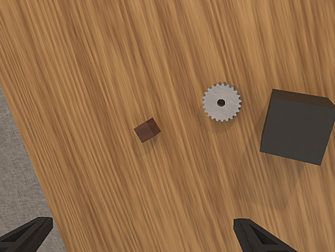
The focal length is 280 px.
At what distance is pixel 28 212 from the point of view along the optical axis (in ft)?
6.187

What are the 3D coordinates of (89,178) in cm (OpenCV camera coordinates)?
(-12.6, 8.4, 45.2)

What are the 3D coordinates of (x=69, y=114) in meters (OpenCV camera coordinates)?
(-0.151, -0.018, 0.430)

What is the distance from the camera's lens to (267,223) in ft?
1.211

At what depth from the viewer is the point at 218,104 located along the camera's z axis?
1.100ft

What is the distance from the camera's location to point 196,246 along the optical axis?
16.41 inches

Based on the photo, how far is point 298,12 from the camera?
0.961 feet

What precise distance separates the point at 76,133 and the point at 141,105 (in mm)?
124

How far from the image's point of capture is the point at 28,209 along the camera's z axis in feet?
6.154

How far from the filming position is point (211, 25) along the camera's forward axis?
12.78 inches

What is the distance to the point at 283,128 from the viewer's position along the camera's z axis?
0.905ft

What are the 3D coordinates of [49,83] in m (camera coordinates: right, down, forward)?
(-0.181, -0.065, 0.426)

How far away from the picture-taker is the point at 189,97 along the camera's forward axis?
0.358m
